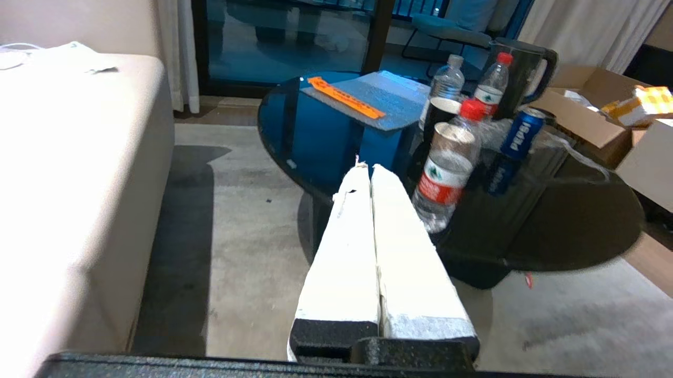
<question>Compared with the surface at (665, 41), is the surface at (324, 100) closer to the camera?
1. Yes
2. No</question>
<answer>1</answer>
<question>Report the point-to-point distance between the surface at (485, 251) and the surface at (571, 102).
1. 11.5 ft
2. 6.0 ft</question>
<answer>2</answer>
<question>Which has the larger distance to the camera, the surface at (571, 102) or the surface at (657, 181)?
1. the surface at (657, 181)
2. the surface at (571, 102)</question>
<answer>2</answer>
